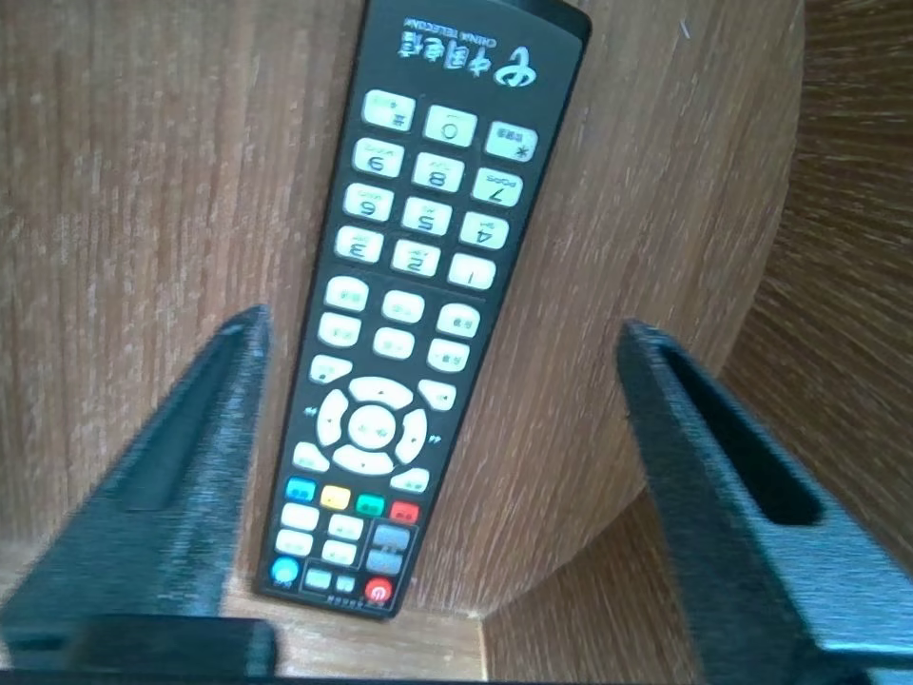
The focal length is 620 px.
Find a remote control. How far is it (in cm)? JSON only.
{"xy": [465, 68], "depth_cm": 13.4}
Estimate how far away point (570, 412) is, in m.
0.191
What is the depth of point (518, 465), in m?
0.199
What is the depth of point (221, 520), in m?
0.083
